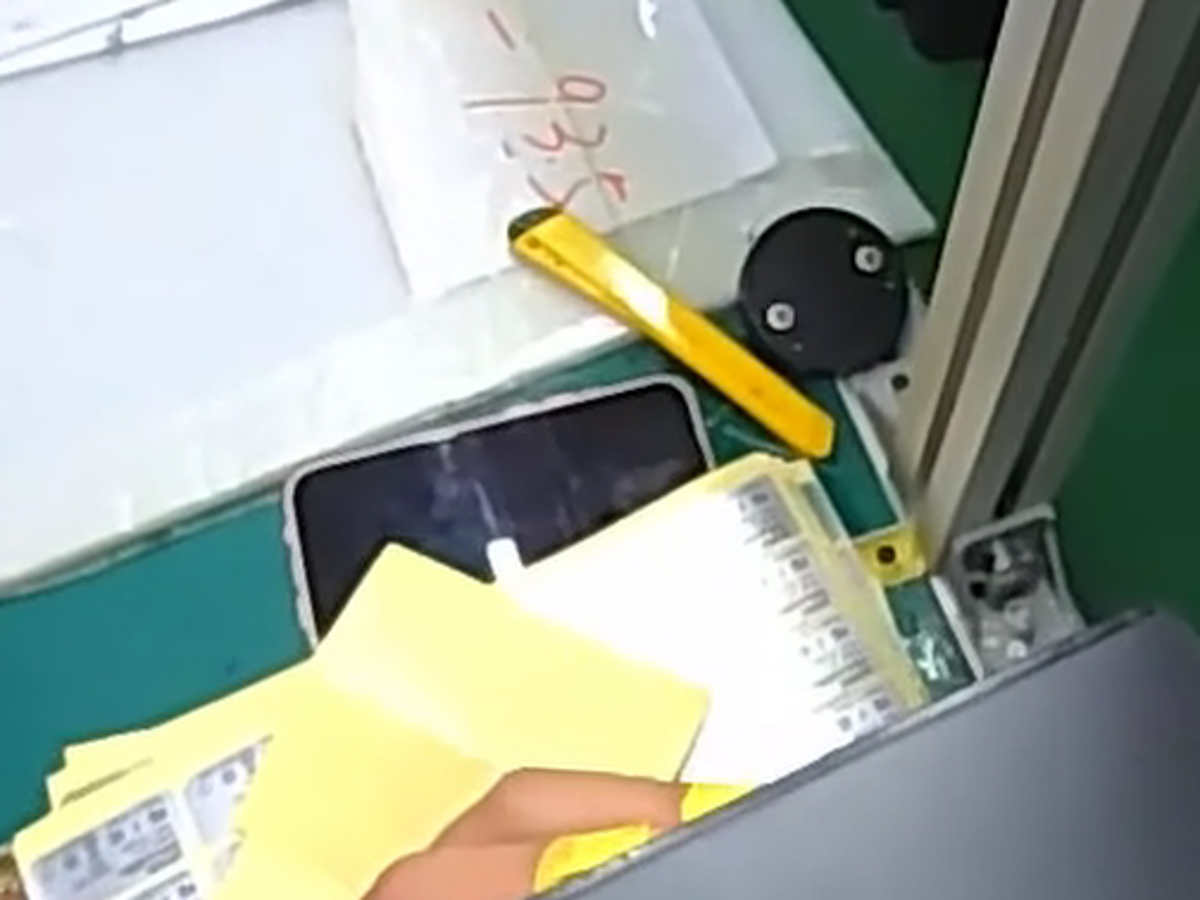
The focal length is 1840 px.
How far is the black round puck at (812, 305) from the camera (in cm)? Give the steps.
Opposite edges: (736, 295), (909, 295)
True span across the view ≈ 6.2 cm
Span in pixels = 909 - 736 = 173 px
Depth = focal length × true span / span in pixels = 1840 × 6.2 / 173 = 65.9 cm
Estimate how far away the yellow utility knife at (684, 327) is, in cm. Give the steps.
Opposite edges: (515, 216), (834, 439)
True span across the view ≈ 13.9 cm
Span in pixels = √((834 - 515)² + (439 - 216)²) = 389 px
Depth = focal length × true span / span in pixels = 1840 × 13.9 / 389 = 65.7 cm
